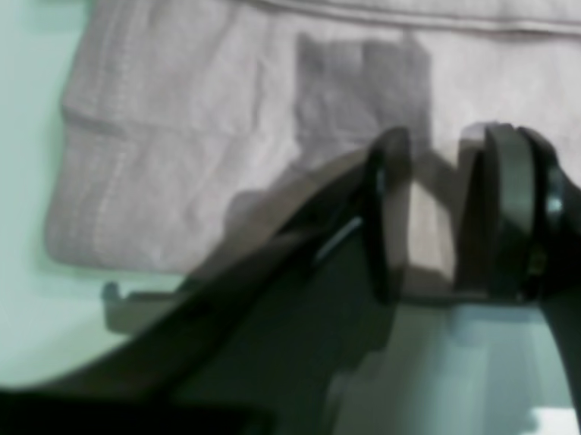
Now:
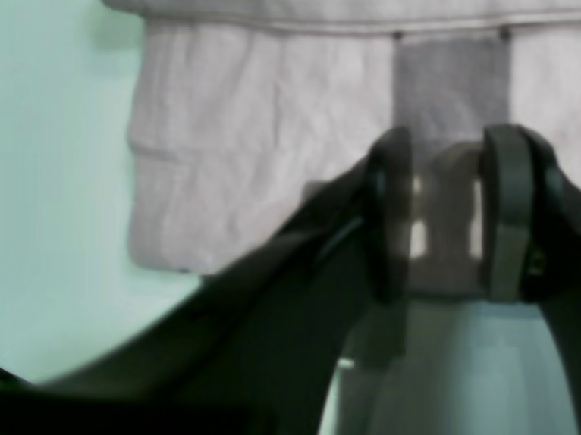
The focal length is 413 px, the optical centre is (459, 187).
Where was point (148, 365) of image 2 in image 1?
on the gripper
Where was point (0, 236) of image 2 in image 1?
out of view
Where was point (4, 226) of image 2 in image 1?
out of view
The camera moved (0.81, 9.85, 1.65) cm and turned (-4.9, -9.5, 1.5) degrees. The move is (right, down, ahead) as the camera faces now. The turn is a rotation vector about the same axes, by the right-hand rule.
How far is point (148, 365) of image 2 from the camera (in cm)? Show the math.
In image 1: it moves with the camera, so can't triangulate
Depth ~ 5.0 cm
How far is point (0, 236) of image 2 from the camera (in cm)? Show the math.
In image 1: out of view, so can't triangulate
Depth ~ 16.8 cm
